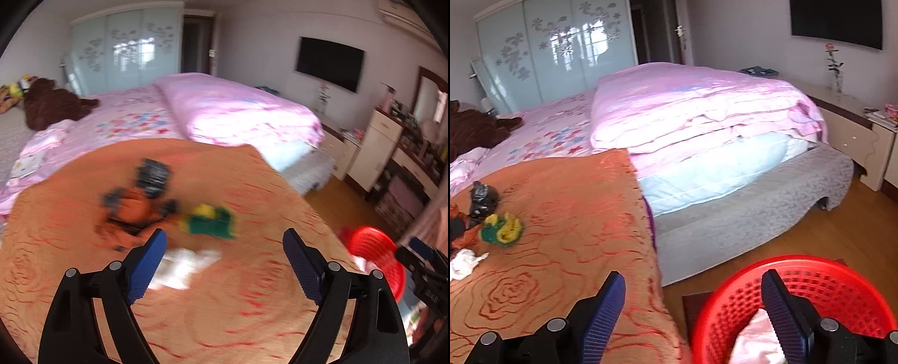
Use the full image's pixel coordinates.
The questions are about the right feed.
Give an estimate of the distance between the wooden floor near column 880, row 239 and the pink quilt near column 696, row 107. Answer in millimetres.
I'd say 985 mm.

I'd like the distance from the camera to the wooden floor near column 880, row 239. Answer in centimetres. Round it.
Roughly 84 cm.

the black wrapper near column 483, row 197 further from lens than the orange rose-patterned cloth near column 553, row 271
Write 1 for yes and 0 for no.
1

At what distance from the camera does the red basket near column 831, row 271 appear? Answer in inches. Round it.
The camera is 9 in from the red basket near column 831, row 271.

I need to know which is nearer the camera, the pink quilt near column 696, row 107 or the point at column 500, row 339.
The nearer one is the point at column 500, row 339.

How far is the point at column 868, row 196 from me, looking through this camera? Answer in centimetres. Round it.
109 cm, roughly.

